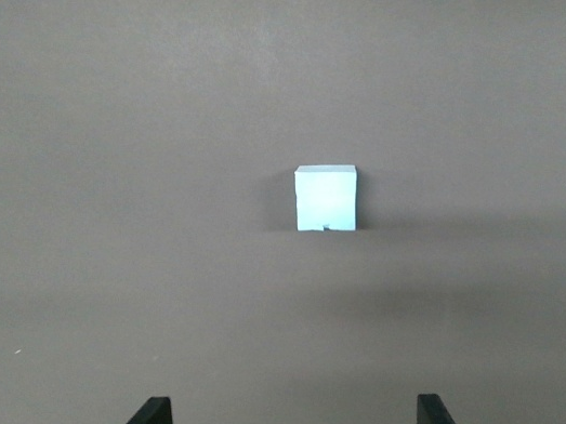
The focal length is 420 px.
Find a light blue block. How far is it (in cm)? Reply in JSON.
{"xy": [325, 188], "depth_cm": 41.1}
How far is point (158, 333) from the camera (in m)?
0.543
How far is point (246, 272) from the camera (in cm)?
51.1
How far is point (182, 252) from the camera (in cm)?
50.5
